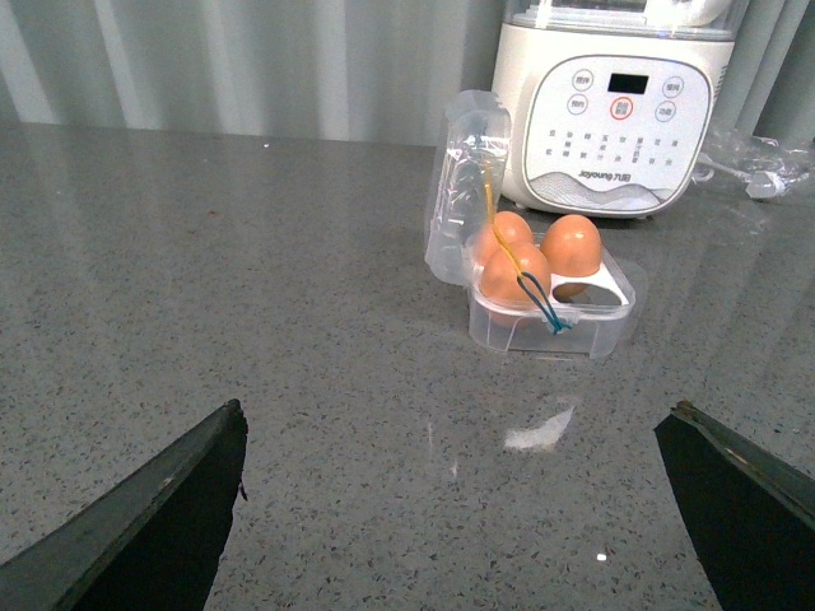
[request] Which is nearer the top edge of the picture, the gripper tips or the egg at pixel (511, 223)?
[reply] the egg at pixel (511, 223)
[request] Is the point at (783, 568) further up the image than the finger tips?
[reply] no
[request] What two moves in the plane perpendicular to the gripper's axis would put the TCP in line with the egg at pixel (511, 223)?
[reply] right by 0.061 metres, then down by 0.048 metres
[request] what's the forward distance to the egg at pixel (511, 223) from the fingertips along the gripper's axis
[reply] 0.244 metres
